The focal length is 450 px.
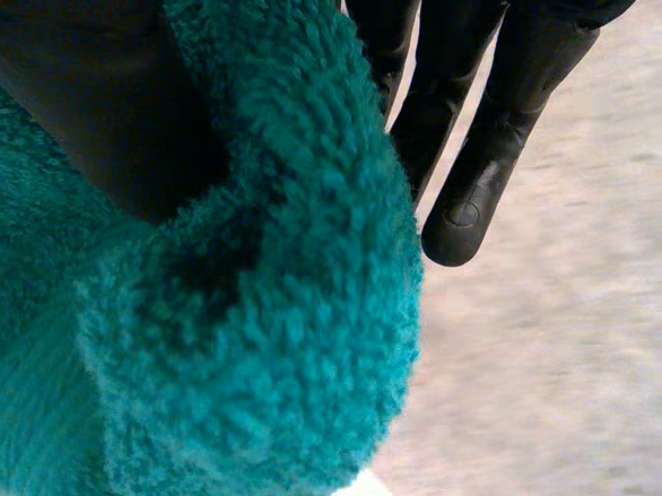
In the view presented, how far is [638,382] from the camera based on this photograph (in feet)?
1.51

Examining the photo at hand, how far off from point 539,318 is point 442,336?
10.4 centimetres

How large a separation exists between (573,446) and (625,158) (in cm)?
30.6

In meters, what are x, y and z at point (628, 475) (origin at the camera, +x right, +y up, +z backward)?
(0.306, -0.233, -0.461)

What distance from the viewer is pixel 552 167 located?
482 mm

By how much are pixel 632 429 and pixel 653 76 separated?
362 millimetres

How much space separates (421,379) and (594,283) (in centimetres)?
20.9

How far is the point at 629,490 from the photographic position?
460 mm

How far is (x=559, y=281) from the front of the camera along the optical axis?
0.48 m

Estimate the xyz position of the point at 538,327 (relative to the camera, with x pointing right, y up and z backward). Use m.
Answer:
(0.222, -0.085, -0.483)

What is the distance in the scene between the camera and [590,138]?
18.69 inches

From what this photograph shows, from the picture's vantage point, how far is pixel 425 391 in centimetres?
50.8

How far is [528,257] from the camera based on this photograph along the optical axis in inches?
19.15

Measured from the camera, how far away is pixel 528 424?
0.48 meters

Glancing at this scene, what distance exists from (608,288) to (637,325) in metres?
0.05

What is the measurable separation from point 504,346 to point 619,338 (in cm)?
11.2

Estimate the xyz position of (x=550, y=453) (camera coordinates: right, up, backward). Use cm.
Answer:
(23.5, -22.0, -47.7)

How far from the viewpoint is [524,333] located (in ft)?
1.59
